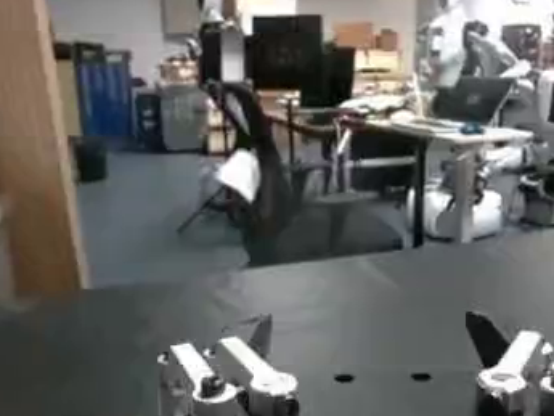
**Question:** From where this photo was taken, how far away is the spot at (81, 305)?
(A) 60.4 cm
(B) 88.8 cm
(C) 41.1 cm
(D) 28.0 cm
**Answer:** A

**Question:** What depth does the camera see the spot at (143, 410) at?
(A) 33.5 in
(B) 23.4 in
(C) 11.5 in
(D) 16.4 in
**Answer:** D

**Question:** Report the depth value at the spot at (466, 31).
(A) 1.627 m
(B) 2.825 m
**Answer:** B

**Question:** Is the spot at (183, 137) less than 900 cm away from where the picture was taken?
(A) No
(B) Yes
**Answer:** B

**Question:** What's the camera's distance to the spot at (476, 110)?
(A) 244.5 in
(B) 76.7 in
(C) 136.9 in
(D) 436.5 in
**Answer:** B

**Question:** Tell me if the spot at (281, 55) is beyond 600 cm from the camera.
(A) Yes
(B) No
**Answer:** B

